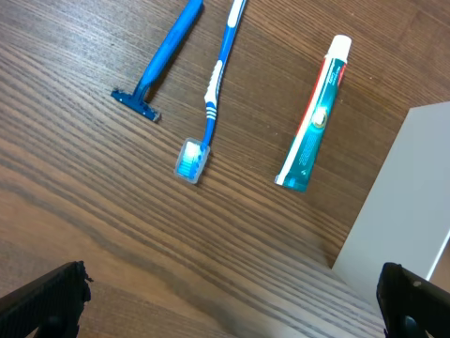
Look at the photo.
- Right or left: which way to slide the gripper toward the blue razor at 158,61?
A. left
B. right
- A.
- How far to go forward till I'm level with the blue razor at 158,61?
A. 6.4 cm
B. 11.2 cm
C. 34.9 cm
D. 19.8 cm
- D.
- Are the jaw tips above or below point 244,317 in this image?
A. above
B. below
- A.
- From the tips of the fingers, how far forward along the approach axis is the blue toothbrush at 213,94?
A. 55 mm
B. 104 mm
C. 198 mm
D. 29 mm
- C.
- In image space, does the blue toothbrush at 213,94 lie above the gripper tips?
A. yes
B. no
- A.
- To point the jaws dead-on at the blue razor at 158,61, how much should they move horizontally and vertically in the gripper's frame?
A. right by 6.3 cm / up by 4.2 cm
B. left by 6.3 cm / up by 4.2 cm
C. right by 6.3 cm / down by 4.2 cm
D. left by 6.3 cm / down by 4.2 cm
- B.
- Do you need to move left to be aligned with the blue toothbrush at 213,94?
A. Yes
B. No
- A.
